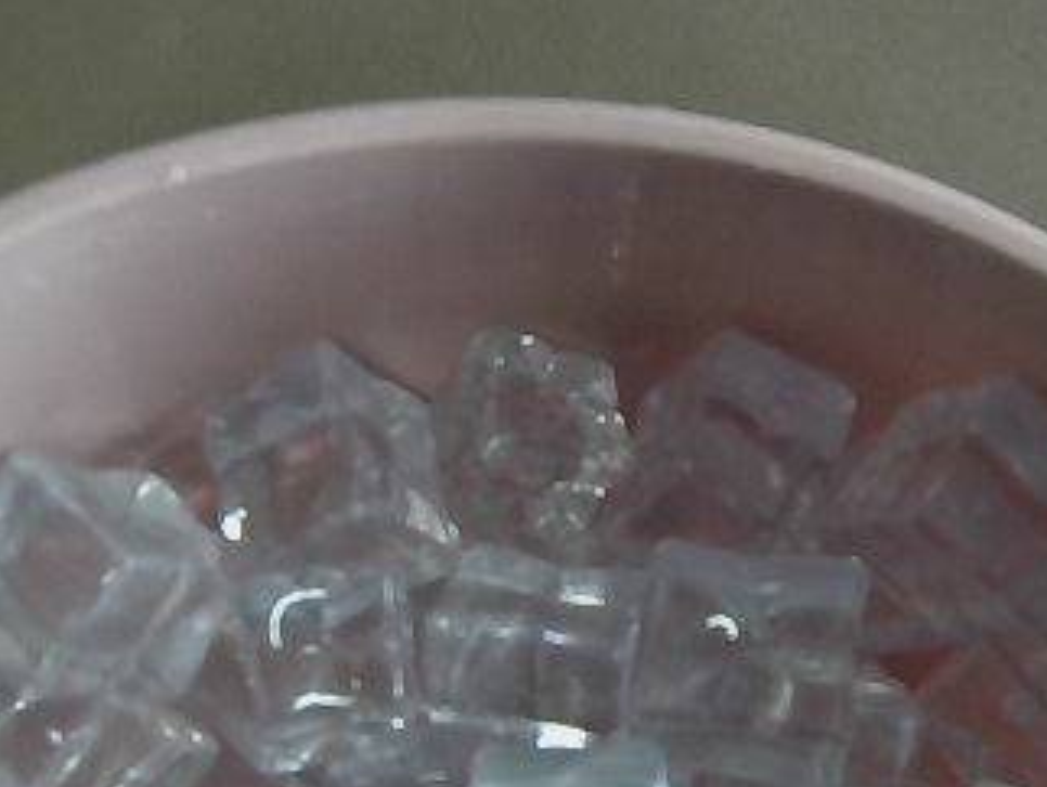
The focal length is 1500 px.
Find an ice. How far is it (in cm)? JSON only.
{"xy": [531, 430], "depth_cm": 18.1}
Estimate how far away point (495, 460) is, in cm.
18.1
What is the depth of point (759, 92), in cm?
22.9
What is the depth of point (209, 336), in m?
0.161
